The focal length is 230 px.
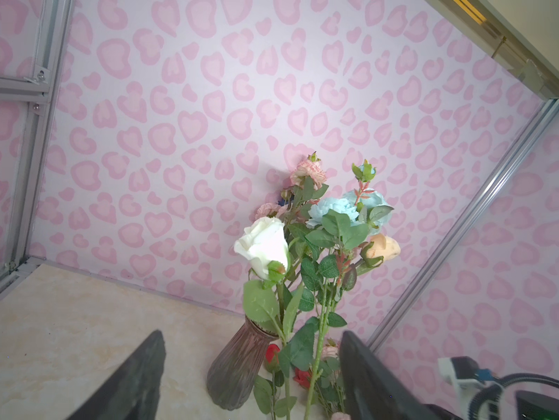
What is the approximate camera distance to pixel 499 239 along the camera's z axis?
79.3 cm

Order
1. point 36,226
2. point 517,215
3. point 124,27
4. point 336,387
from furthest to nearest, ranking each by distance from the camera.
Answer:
point 517,215
point 336,387
point 36,226
point 124,27

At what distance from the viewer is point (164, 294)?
2.218 feet

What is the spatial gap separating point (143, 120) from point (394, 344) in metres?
1.09

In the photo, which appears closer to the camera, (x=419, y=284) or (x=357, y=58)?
(x=357, y=58)

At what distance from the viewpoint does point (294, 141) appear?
65.0 cm

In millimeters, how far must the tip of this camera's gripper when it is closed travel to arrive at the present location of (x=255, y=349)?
428

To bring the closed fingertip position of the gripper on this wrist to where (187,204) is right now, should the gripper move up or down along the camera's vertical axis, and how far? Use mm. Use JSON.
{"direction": "up", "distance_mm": 64}

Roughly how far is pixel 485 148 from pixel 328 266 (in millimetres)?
768

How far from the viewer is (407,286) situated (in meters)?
0.94

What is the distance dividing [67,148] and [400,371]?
1207 millimetres

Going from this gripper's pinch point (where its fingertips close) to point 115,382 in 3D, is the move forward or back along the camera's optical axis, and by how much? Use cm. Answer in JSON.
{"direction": "back", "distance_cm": 3.1}

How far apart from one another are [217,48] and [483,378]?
0.74 meters

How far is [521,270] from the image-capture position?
0.73m

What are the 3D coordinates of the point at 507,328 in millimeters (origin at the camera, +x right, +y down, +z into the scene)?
(603, 297, 714)

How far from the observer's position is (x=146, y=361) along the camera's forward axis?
0.239 ft

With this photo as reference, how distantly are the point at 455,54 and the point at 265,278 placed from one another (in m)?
0.80

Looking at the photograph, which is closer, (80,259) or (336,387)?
(80,259)

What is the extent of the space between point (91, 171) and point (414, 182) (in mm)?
919

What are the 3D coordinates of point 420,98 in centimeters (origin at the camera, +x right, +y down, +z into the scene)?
(38.3, -28.8, 70.6)

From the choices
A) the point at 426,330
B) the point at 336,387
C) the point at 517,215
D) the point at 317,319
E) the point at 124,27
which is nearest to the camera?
the point at 317,319

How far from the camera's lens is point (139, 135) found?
1.743ft

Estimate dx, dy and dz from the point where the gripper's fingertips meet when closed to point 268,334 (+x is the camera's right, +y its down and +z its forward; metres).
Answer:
(-0.011, 0.168, 0.349)

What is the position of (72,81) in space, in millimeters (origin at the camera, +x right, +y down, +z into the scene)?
(-451, -264, 457)

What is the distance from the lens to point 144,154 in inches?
21.56

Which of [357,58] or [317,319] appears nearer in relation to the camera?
[317,319]

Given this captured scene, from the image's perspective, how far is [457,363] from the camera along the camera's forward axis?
16.14 inches
